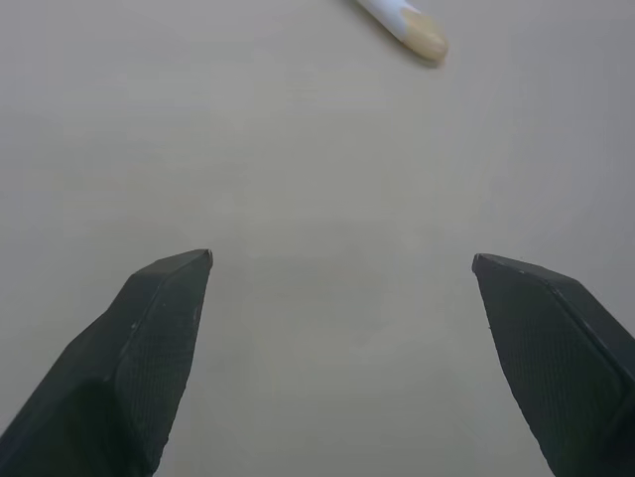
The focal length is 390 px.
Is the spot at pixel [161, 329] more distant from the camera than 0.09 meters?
no
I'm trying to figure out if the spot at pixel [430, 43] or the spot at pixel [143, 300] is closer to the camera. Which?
the spot at pixel [143, 300]
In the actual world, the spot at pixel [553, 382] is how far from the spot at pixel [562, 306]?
about 0.013 meters
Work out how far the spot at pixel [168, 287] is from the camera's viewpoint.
about 0.072 meters
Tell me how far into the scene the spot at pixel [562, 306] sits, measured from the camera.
about 0.068 meters
